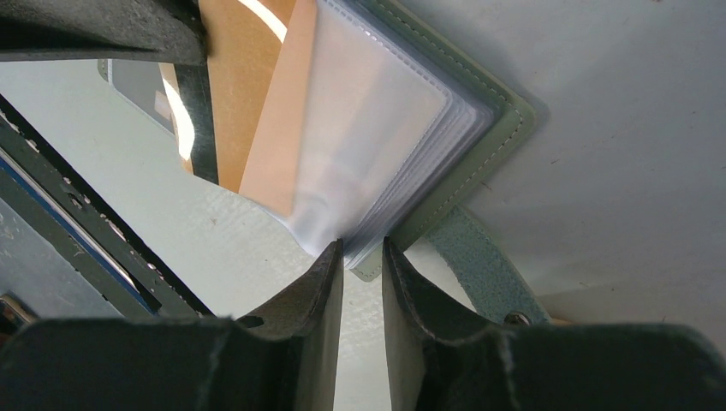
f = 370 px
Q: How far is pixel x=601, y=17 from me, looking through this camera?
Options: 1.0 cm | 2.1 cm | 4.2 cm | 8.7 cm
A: 8.7 cm
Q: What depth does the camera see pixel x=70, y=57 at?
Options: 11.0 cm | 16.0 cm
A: 11.0 cm
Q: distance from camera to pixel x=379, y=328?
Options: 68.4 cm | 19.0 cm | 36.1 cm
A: 19.0 cm
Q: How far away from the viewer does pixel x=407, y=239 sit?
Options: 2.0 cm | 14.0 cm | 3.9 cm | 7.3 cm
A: 14.0 cm
